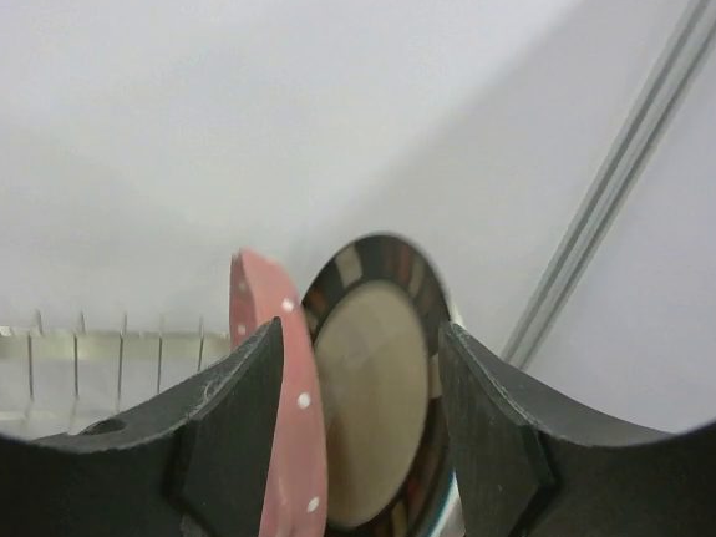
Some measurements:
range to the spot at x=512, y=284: 59.2 centimeters
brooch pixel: No brooch visible
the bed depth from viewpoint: Not in this picture
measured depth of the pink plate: 23.0 centimeters
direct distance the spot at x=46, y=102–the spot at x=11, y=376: 26.4 centimeters
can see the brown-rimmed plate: Yes
